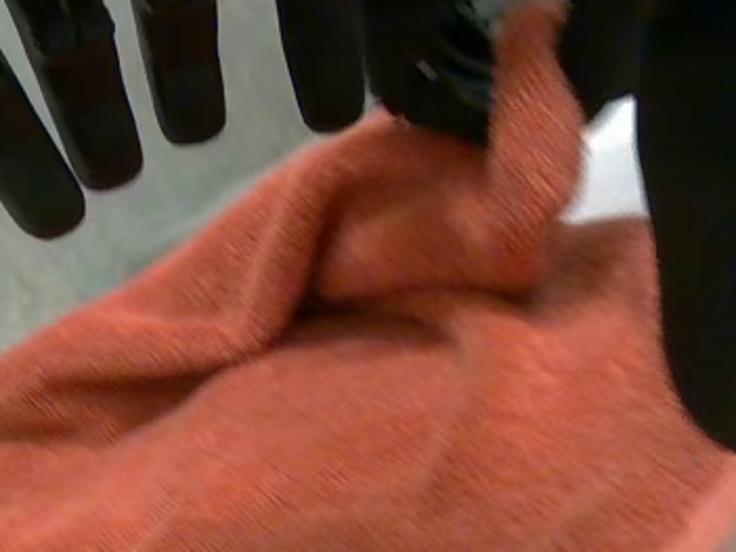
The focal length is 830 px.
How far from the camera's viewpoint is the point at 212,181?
3.300 ft

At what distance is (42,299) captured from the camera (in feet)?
2.584

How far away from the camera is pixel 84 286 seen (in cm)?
83.8

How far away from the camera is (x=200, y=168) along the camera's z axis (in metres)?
1.001
